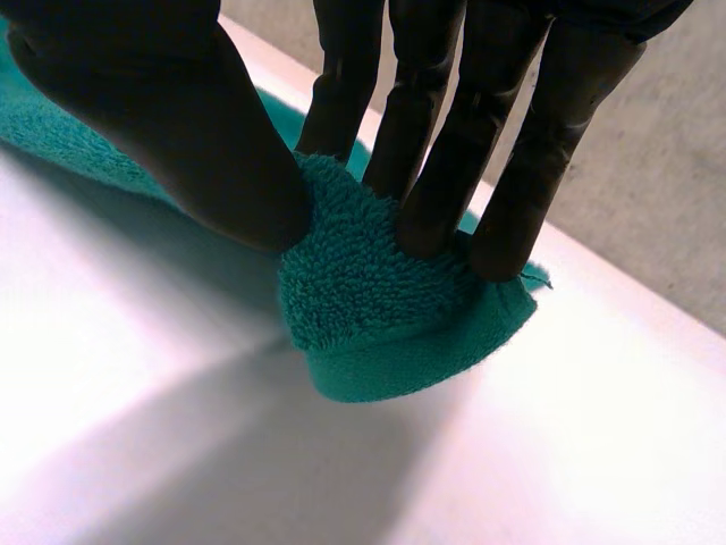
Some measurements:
Input: So which is further, the surface at (386, 86) or the surface at (609, 111)?
Output: The surface at (386, 86)
Input: Distance of the surface at (684, 283) from the lens?
Output: 55.5 cm
Input: What's the distance to the surface at (701, 313) from the camera position?
Output: 55.3 cm
